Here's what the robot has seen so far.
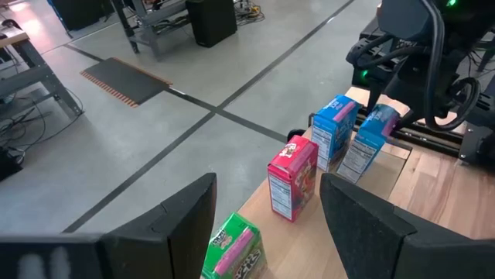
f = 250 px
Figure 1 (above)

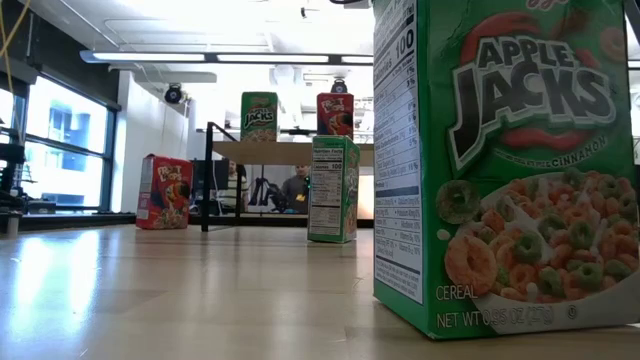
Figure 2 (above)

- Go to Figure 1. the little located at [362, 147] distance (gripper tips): 12.4 inches
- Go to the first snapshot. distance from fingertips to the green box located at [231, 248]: 7.2 inches
